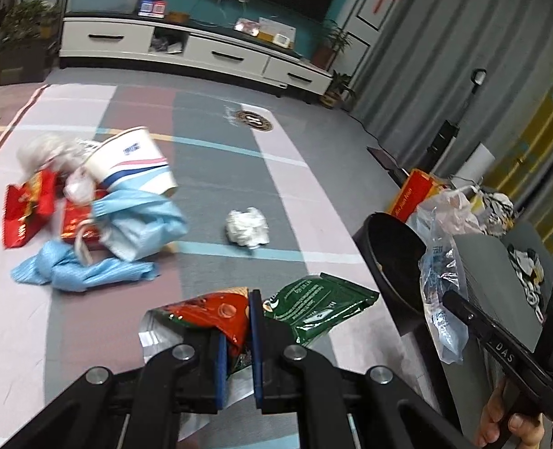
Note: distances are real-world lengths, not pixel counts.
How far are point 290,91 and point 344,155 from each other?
0.818 meters

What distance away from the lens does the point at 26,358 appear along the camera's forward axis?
0.131 meters

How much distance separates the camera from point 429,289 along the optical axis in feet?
0.795

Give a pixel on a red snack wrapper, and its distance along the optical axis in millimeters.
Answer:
[212, 314], 95 millimeters

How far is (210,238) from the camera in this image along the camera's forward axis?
302 millimetres

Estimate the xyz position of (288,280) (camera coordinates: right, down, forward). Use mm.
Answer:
(14, 63, 312)

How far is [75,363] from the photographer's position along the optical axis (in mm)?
154

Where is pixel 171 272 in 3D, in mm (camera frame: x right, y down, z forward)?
(-100, 47, 252)

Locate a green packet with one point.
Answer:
[316,305]

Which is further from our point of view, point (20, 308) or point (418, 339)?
point (418, 339)

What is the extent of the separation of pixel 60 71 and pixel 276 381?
199.4 cm

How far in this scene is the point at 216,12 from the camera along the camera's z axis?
156.2 centimetres

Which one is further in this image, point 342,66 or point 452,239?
point 342,66

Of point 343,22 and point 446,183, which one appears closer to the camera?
point 446,183

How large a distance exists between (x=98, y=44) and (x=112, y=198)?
174.5 cm

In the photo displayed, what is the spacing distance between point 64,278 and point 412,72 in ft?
8.885

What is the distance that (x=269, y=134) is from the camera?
1.781 feet

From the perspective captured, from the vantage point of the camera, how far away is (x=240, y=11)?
161.9 centimetres

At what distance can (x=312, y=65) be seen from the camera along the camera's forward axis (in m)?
2.027
